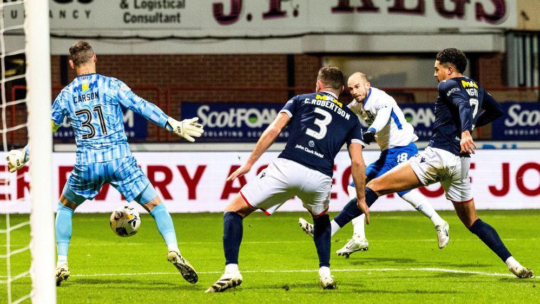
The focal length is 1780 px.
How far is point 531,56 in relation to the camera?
4594 cm

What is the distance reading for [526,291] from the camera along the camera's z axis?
14.2m

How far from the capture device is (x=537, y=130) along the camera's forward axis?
124ft

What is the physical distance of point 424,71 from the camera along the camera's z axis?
150 ft

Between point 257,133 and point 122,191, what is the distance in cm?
2131

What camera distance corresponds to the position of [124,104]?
1524cm

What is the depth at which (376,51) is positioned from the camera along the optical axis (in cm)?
4306

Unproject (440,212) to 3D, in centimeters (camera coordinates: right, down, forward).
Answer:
(307, 108, 3212)

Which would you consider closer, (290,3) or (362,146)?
(362,146)

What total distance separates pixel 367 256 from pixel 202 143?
15.7 m

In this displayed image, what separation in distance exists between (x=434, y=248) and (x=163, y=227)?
686 cm

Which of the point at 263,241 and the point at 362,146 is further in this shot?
the point at 263,241

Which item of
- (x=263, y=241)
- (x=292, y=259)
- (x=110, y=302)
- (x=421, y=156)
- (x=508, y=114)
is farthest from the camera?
(x=508, y=114)

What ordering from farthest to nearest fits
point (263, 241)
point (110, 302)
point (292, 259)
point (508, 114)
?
1. point (508, 114)
2. point (263, 241)
3. point (292, 259)
4. point (110, 302)

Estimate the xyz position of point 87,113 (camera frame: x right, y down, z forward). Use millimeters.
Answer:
(-1550, -327, 15148)

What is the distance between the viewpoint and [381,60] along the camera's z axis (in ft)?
149

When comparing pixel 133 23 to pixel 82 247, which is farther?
pixel 133 23

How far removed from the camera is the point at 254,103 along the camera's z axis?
1449 inches

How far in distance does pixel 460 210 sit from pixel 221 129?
66.2 ft

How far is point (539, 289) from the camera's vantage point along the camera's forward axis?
1440 cm

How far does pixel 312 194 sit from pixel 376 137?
5961mm

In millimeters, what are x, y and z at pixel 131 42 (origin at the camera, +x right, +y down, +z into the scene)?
(-3307, -2604, 42406)

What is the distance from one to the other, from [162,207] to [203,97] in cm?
2736
